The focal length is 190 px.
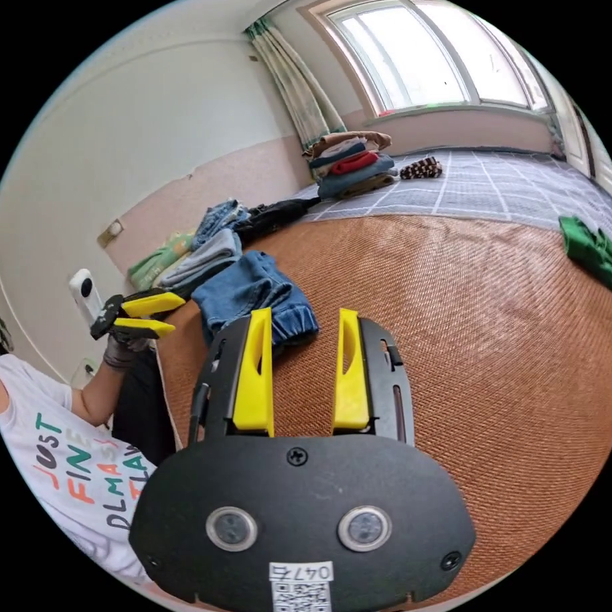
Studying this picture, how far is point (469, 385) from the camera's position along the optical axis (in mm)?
190

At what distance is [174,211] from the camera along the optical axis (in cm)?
156.9

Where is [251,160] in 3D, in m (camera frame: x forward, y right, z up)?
(1.995, -0.717, 1.905)

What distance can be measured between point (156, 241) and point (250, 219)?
1.211 meters

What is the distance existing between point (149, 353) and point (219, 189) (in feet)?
6.302

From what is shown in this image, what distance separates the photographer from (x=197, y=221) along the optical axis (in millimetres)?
1744

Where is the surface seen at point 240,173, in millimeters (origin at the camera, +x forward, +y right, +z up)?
(1950, -814, 1649)

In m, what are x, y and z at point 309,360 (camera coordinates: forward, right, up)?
(0.347, 0.006, -0.103)

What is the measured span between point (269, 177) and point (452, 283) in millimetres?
2673

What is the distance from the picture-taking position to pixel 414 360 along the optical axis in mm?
259

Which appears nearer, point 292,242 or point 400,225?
point 400,225

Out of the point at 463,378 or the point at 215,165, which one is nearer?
the point at 463,378

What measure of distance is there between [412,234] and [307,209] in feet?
2.710

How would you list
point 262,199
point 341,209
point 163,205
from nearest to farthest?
point 341,209, point 163,205, point 262,199

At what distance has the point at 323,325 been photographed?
15.43 inches

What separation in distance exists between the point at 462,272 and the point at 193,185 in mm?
2411

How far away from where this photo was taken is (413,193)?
75.0 centimetres

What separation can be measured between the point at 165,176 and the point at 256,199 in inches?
45.28

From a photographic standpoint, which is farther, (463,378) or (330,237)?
(330,237)

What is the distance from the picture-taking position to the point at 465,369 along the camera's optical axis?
20.7cm

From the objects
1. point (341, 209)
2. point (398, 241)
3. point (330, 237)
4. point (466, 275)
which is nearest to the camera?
point (466, 275)

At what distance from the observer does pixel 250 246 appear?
109.5 cm

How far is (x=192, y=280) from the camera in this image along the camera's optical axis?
0.869 meters
